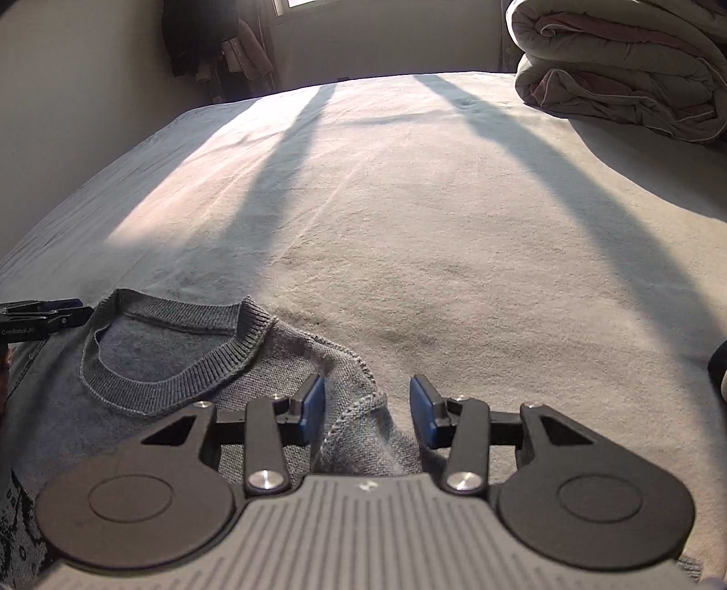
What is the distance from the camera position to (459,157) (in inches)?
13.75

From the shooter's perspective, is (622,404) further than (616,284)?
No

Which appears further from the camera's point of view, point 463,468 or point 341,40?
point 341,40

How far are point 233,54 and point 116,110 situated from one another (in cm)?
83.7

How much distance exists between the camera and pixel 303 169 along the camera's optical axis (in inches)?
15.70

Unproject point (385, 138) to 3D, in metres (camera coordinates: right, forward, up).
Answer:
(0.026, 0.435, 0.229)

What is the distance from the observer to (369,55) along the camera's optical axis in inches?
67.97

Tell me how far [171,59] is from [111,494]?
8.328 feet

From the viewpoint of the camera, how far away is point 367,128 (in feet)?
1.60

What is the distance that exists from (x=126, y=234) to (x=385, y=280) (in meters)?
0.40

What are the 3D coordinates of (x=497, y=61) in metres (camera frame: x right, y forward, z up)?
(0.787, 1.532, 1.445)

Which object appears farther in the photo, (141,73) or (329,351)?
(141,73)

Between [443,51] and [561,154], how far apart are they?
1855 mm

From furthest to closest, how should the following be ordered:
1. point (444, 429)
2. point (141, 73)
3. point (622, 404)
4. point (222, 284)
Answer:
point (141, 73)
point (222, 284)
point (622, 404)
point (444, 429)

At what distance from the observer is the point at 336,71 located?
184.5cm

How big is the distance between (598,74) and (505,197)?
0.47 metres

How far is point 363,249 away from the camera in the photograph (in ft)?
0.82

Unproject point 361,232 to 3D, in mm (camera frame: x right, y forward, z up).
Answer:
(-4, 266, 55)

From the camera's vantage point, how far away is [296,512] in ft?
0.16

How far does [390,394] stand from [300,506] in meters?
0.10

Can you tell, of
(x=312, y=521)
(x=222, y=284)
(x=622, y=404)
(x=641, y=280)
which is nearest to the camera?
(x=312, y=521)

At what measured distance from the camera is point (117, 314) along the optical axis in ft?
0.78

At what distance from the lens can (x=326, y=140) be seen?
0.47 meters
